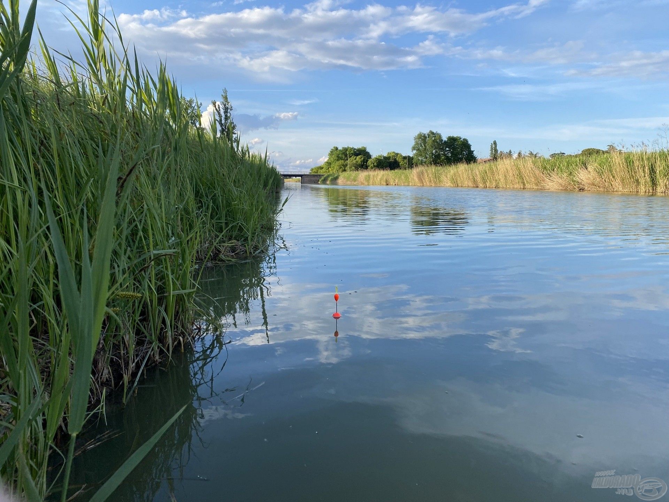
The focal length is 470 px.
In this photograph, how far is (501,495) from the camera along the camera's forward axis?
166 cm

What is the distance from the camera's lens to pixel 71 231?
6.82ft

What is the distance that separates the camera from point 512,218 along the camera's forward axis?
10258 mm

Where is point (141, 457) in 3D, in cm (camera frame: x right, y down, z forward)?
(-45, 48, 110)

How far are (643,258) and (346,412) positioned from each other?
496cm

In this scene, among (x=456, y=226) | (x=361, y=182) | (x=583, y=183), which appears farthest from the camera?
(x=361, y=182)

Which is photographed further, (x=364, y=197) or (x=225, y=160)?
(x=364, y=197)

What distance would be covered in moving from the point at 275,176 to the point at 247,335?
15.6 metres

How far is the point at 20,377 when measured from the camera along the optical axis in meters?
1.22

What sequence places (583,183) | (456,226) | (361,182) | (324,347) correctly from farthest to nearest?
(361,182)
(583,183)
(456,226)
(324,347)

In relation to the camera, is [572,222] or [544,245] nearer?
[544,245]

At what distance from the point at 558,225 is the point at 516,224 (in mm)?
722

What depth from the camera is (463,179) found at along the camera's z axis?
2945 cm

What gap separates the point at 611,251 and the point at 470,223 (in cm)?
374

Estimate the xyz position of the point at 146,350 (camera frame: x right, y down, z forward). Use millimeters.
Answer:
(-1066, 562, 2680)

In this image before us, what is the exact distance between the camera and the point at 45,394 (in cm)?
175

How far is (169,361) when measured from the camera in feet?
9.10

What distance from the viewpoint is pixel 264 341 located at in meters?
3.10

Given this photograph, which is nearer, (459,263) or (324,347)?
(324,347)

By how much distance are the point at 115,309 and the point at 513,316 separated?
2.67 metres

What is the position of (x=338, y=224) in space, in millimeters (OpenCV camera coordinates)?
(91, -559, 9906)

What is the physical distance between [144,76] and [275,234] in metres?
4.62

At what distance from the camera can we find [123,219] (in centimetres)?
251
